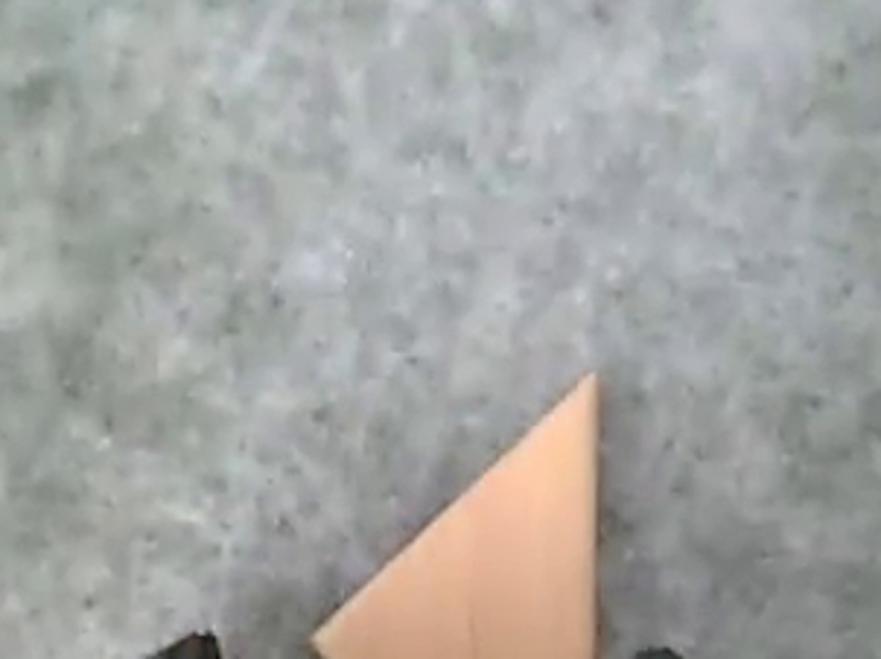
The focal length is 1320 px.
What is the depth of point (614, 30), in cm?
12.8
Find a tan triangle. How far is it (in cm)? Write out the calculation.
Pixel: (462, 645)
Opposite edges: (316, 646), (593, 650)
Size in the image = √((593 - 316)² + (650 - 646)²) = 277 px
Real size ≈ 2.6 cm
Distance = focal length × real size / size in the image = 1320 × 2.6 / 277 = 12.4 cm
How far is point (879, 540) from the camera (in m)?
0.12
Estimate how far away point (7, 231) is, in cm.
13.1
